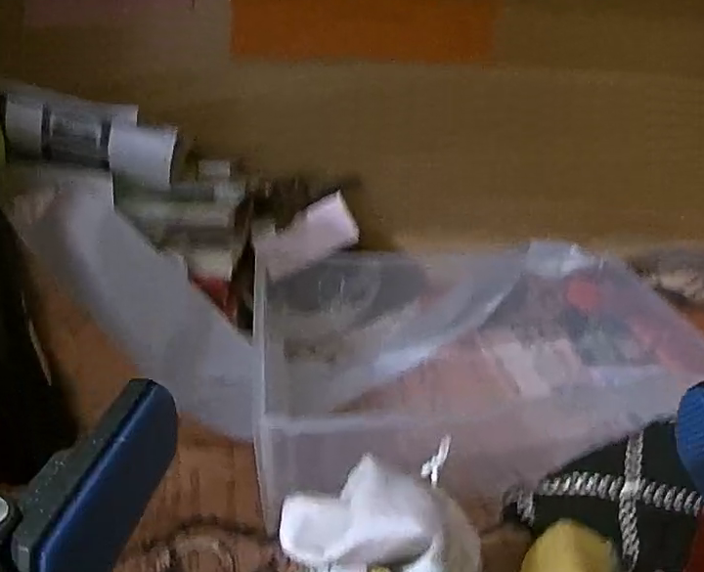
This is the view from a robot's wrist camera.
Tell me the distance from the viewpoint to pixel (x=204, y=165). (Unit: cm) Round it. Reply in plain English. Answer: 43cm, roughly.
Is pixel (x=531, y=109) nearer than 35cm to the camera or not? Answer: Nope.
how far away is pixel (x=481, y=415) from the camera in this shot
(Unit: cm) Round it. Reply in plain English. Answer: Its depth is about 26cm.
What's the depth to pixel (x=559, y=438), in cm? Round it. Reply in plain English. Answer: It's roughly 28cm from the lens.
